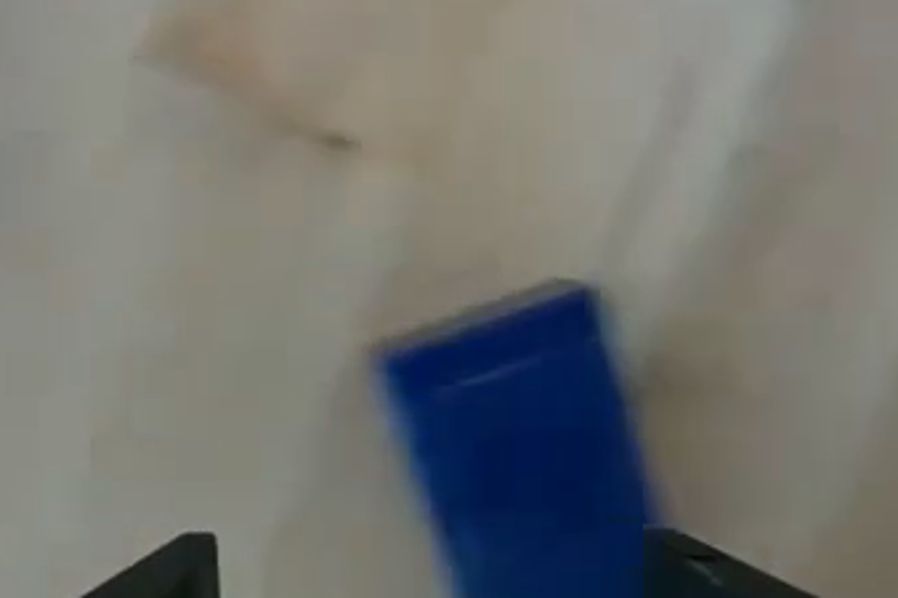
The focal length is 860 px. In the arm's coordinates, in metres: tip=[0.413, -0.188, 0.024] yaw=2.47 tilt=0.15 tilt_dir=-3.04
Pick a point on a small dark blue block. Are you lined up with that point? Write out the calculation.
Small dark blue block: at (519, 490)
Where the gripper would land: (392, 481)
Offset right in the image ≈ 0.017 m
Offset up in the image ≈ 0.002 m
Image right, in the arm's axes = (cos(yaw), sin(yaw)) = (cos(2.47), sin(2.47)) = (-0.783, 0.622)
Image up, in the arm's axes = (-sin(yaw), cos(yaw)) = (-0.622, -0.783)
Move = offset right * image right + offset up * image up = 0.017 * (-0.783, 0.622) + 0.002 * (-0.622, -0.783) = (-0.015, 0.009) m
New position = tip + move = (0.413, -0.188) + (-0.015, 0.009) = (0.398, -0.179) m
Distance to move = sqrt((-0.015)^2 + 0.009^2) = 0.017 m
Lined up (within 0.02 m)? 0.017 < 0.02, so yes
